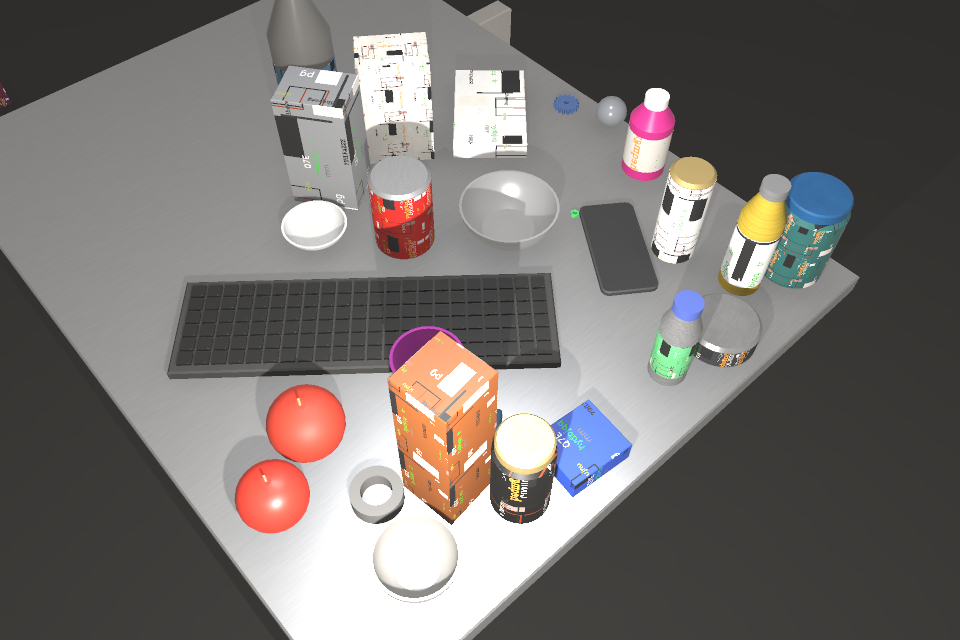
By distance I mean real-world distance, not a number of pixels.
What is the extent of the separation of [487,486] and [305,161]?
1.520 feet

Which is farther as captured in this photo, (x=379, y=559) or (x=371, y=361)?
(x=371, y=361)

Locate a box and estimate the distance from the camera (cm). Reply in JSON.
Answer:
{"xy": [395, 94], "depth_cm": 105.0}

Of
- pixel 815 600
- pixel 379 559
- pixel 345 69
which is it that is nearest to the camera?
pixel 379 559

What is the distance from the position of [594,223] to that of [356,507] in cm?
47.3

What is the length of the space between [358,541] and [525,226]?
0.452m

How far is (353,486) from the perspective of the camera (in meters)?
0.833

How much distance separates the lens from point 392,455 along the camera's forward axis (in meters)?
0.875

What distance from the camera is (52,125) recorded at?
118.2 cm

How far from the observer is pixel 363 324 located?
0.955m

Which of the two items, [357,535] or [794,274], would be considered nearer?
[357,535]

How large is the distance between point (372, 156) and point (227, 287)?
276 mm

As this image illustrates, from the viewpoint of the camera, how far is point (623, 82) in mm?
2658

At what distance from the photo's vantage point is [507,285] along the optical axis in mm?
991

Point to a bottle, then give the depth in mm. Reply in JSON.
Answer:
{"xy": [648, 137], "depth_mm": 1062}

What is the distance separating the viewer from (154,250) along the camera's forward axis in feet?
3.422

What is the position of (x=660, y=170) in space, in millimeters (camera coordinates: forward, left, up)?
(1117, -240, 199)

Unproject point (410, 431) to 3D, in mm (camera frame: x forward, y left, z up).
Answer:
(735, 61, -98)

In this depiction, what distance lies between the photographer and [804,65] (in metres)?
2.715
